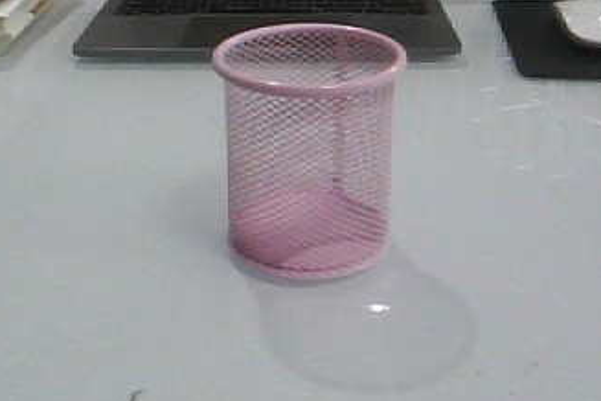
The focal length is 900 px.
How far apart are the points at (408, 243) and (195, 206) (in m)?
0.120
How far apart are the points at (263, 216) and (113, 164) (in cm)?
16.0
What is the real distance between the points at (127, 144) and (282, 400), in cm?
26.0
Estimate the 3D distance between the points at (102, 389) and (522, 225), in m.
0.232
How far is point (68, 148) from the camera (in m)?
0.562
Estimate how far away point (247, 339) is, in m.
0.387
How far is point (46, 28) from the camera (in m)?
0.797
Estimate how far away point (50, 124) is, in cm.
59.7
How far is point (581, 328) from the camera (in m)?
0.391
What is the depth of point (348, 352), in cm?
37.8
